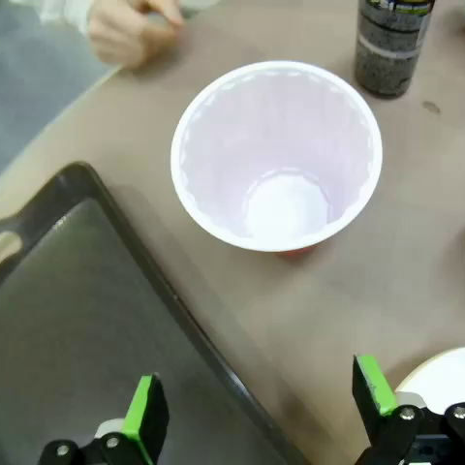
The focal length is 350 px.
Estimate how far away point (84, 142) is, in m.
0.300
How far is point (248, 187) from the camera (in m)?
0.249
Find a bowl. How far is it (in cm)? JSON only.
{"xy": [276, 155], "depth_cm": 23.0}
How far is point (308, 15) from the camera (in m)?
0.291
